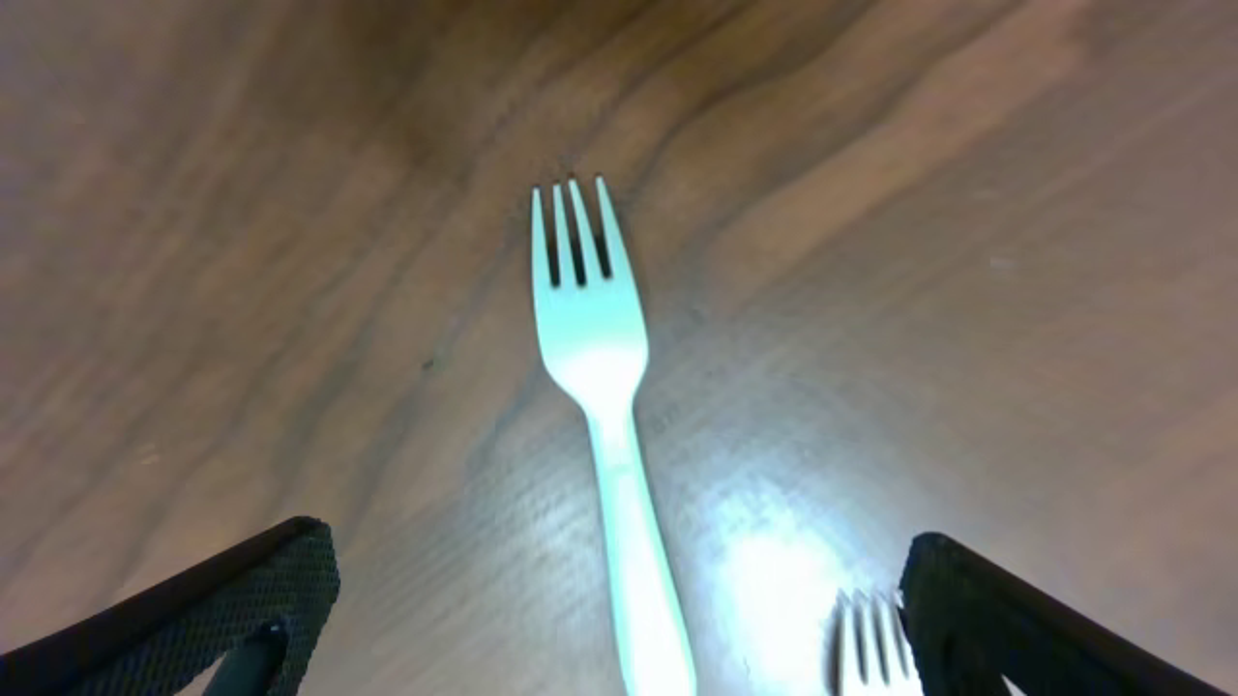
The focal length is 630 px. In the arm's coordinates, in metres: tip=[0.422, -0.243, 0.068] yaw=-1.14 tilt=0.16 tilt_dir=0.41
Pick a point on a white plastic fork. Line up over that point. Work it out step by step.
White plastic fork: at (590, 321)
Going straight down, the gripper lands at: (613, 408)
Offset right in the image ≈ -0.006 m
Offset up in the image ≈ 0.024 m
Image right, in the arm's axes = (cos(yaw), sin(yaw)) = (cos(-1.14), sin(-1.14)) = (0.418, -0.909)
Image up, in the arm's axes = (-sin(yaw), cos(yaw)) = (0.909, 0.418)
Move = offset right * image right + offset up * image up = -0.006 * (0.418, -0.909) + 0.024 * (0.909, 0.418) = (0.019, 0.015) m
New position = tip + move = (0.422, -0.243) + (0.019, 0.015) = (0.441, -0.228) m
Distance to move = sqrt(0.019^2 + 0.015^2) = 0.024 m
Already lined up (within 0.02 m)? 0.024 >= 0.02, so no
